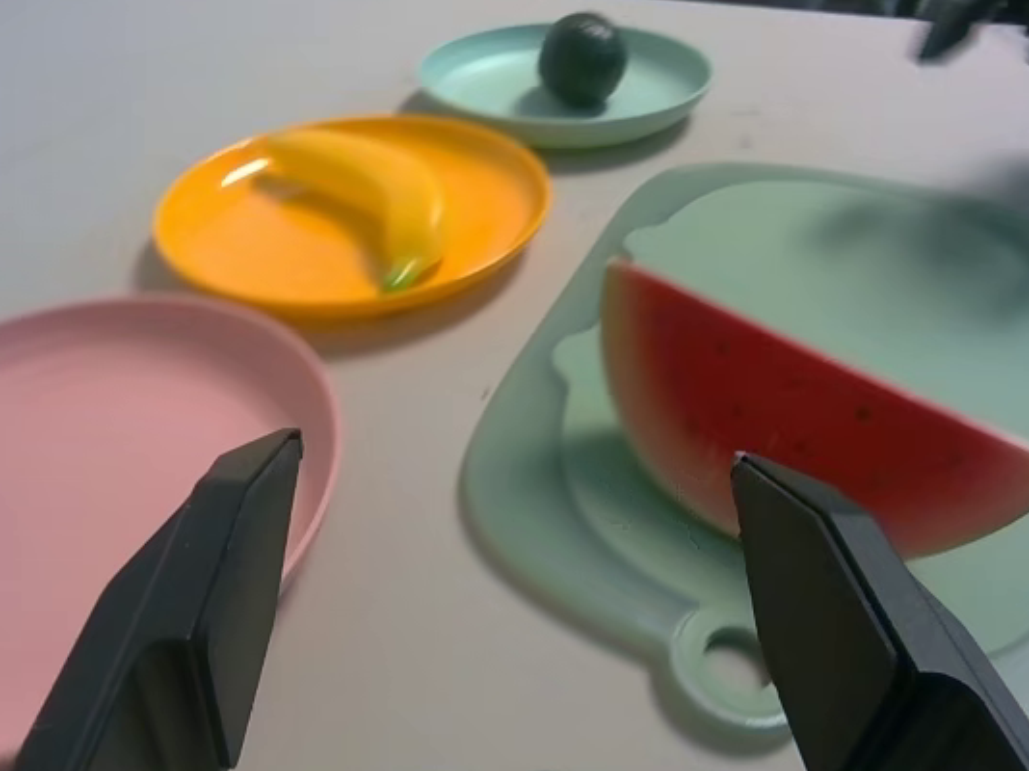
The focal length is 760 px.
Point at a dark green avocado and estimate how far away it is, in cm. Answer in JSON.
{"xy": [582, 58], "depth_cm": 46.9}
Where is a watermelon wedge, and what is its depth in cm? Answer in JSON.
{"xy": [708, 386], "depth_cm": 21.8}
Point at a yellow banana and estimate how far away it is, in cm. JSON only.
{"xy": [372, 176], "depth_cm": 37.9}
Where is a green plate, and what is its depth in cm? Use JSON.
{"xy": [484, 74], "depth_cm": 53.7}
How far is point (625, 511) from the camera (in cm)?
24.5
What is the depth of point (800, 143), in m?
0.45
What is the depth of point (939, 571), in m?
0.22
